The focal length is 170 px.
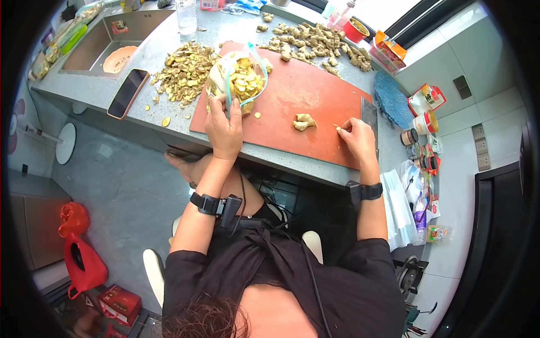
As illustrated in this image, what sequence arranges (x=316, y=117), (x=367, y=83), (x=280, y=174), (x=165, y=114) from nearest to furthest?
(x=165, y=114), (x=316, y=117), (x=367, y=83), (x=280, y=174)

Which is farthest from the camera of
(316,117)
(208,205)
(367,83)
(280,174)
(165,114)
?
(280,174)

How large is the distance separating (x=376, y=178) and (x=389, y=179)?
215 mm

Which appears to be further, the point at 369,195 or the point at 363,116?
the point at 363,116

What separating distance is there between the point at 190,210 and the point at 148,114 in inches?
9.86

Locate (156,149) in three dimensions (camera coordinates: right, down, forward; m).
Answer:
(-0.786, -0.107, 0.995)

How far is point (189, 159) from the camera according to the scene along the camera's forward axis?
2.988 feet

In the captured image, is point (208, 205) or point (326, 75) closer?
point (208, 205)

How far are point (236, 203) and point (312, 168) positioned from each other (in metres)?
0.202

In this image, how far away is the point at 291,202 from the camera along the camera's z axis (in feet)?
3.838

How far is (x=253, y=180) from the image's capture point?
1.125m

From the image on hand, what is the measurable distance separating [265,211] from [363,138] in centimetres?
39.4

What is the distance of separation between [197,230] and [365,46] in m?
0.913

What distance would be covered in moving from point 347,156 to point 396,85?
0.545 m

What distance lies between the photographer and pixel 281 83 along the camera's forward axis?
421 millimetres

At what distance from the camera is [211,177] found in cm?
31.6

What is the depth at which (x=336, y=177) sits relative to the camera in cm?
43.2

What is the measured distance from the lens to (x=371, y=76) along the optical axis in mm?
581

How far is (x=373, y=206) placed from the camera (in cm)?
33.5

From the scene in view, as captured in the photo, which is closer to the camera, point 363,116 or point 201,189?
point 201,189

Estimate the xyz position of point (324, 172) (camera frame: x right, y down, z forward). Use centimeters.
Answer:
(13.5, 1.8, 42.5)

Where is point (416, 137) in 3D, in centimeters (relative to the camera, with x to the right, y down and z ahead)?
(57.9, -11.1, 49.9)

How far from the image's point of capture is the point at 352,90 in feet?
1.648
